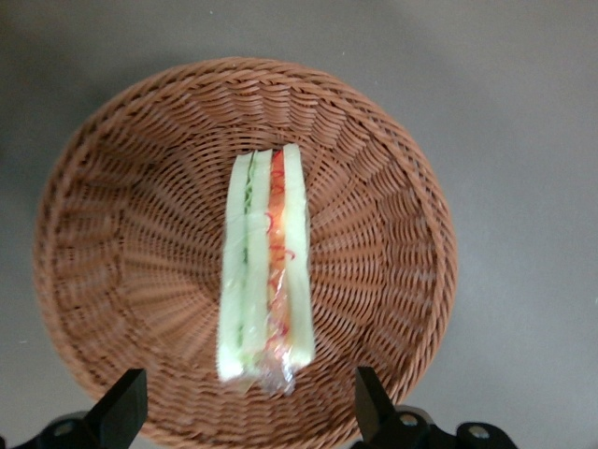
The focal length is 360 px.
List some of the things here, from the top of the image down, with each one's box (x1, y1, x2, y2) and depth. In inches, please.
brown wicker basket: [35, 58, 457, 448]; 11.3 in
wrapped sandwich: [217, 144, 315, 394]; 7.4 in

